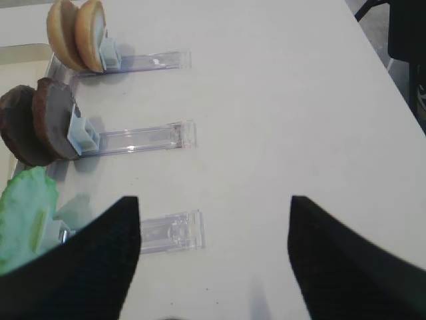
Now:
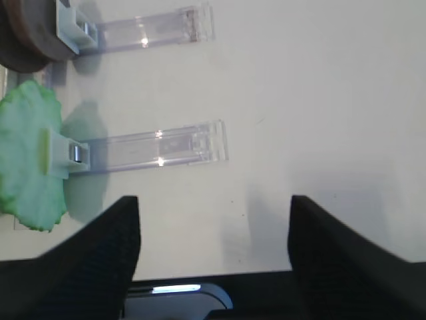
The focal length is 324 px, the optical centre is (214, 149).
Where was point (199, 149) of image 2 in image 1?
[178, 236]
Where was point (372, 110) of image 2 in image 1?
[328, 205]
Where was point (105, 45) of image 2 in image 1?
[104, 149]
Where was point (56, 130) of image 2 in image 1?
[51, 215]
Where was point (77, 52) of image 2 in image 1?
[80, 153]
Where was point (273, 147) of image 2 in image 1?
[245, 235]
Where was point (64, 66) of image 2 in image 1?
[66, 165]
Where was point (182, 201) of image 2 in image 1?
[158, 287]
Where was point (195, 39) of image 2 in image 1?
[180, 146]
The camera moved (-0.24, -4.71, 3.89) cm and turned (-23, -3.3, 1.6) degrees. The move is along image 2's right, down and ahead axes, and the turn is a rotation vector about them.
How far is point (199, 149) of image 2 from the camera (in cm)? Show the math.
Match in image 1: (178, 236)
Lens distortion: small
Corrected for the turn = (178, 236) rotated by (23, 3.3, -1.6) degrees = (198, 104)
Shift in y = 104 − 149 = -45 px
Pixels from centre = 104 − 149 = -45 px
Depth = (focal length × move down − pixels from centre × move ahead) ÷ shift = (324 × (-4.71) − (-45) × 3.89) ÷ (-45) = (-1526.04 − (-175.05)) ÷ (-45) = -1350.99 ÷ (-45) = 30.0 cm
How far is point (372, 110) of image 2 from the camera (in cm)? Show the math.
Match in image 1: (328, 205)
Lens distortion: small
Corrected for the turn = (328, 205) rotated by (23, 3.3, -1.6) degrees = (351, 69)
Shift in y = 69 − 110 = -41 px
Pixels from centre = 69 − 149 = -80 px
Depth = (focal length × move down − pixels from centre × move ahead) ÷ shift = (324 × (-4.71) − (-80) × 3.89) ÷ (-41) = (-1526.04 − (-311.2)) ÷ (-41) = -1214.84 ÷ (-41) = 29.6 cm
